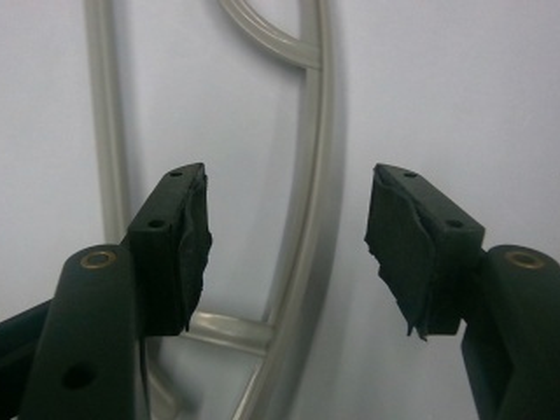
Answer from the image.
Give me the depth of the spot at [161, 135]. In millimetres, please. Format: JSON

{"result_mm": 160}

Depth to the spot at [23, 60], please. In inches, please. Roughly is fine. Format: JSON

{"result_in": 7}

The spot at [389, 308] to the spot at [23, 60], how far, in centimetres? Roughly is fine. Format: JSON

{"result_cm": 19}

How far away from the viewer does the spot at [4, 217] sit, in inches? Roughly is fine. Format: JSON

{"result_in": 6}

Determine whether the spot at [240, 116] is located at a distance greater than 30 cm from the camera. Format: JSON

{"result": false}

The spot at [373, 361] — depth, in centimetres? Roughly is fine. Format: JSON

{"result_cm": 14}

